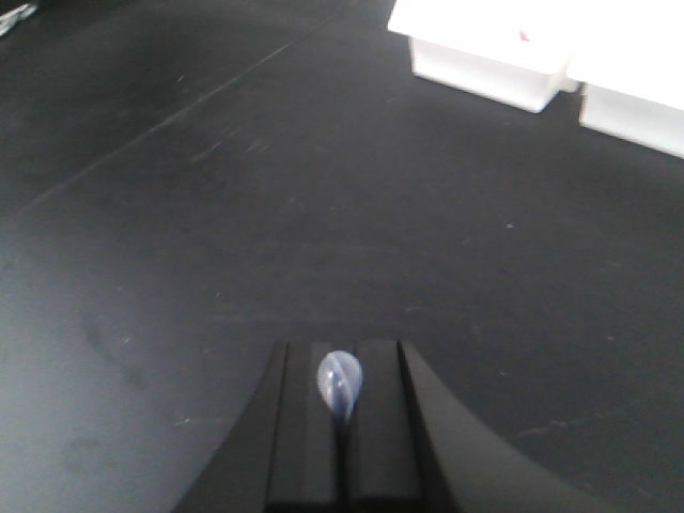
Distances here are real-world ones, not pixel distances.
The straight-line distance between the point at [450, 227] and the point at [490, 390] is 13 cm.
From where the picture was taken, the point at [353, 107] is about 49 cm away.
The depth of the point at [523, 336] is 31 cm.
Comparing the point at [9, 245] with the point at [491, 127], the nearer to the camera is the point at [9, 245].
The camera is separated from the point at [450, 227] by 37 cm.
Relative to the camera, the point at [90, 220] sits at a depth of 40 cm.
